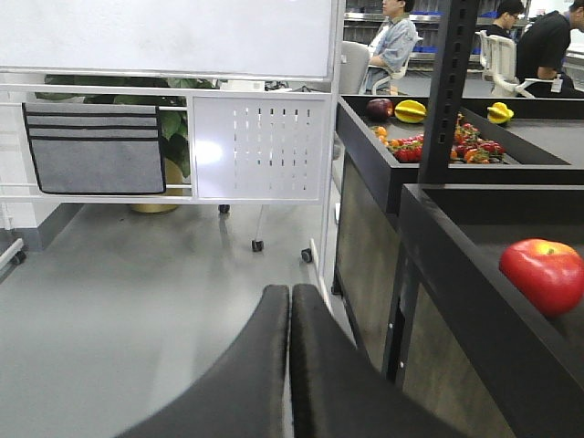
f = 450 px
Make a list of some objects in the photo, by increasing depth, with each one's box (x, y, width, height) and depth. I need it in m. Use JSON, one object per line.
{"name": "red apple", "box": [499, 238, 85, 80], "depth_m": 0.544}
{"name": "whiteboard", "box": [0, 0, 338, 78], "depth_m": 1.361}
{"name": "gray cloth", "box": [23, 103, 142, 91], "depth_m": 1.452}
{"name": "yellow starfruit", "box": [487, 102, 27, 22], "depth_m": 1.465}
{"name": "yellow starfruit", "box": [394, 99, 32, 24], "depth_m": 1.480}
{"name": "red apple", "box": [365, 98, 28, 24], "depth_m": 1.488}
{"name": "white perforated panel", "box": [194, 95, 133, 107], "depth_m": 1.511}

